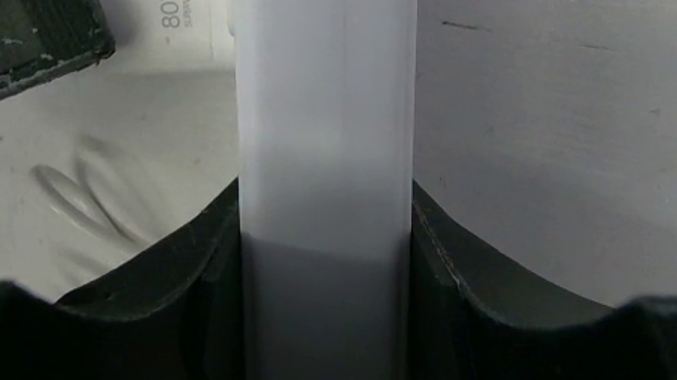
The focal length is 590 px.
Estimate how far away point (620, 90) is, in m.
0.141
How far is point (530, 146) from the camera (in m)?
0.154
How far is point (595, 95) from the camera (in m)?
0.144
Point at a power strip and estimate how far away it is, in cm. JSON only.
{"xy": [324, 47], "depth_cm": 9.5}
